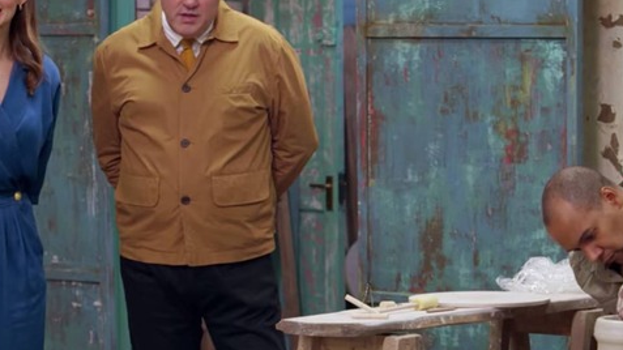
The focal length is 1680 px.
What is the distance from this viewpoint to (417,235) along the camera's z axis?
5573 mm

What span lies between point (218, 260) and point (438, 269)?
111 cm

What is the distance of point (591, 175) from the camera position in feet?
13.1

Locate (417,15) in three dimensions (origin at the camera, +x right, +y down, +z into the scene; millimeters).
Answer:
(347, -525, 5510)

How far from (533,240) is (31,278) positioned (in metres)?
1.70

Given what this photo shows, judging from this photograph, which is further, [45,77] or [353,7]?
[353,7]

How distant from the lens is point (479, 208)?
17.9 ft

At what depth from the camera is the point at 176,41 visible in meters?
4.75

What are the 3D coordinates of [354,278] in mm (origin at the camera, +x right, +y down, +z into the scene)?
(194, 467, 7530)

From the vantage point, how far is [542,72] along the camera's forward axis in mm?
5302

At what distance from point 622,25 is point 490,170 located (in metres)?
0.62

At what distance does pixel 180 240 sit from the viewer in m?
4.68

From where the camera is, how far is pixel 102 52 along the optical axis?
4.85 meters

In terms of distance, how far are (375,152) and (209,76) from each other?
105 centimetres

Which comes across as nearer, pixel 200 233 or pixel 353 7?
pixel 200 233

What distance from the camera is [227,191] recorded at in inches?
185

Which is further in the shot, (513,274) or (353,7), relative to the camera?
(353,7)

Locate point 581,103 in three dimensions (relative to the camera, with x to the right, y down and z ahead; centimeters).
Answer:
(85, -22, 527)

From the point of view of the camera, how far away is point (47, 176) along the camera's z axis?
656cm

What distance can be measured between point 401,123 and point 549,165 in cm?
54

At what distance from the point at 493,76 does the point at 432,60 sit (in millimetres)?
219

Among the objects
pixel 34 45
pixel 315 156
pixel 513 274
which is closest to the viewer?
pixel 34 45

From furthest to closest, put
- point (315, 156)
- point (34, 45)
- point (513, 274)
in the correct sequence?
point (315, 156)
point (513, 274)
point (34, 45)
